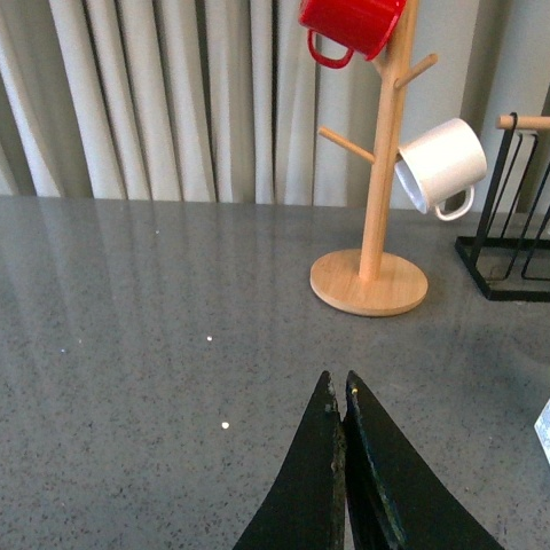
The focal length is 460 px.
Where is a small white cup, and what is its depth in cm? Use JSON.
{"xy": [440, 166], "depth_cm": 41.4}
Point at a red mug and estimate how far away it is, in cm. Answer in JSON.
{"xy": [348, 25], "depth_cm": 34.9}
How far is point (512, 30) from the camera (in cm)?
57.4
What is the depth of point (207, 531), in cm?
26.3
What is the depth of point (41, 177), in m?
0.69
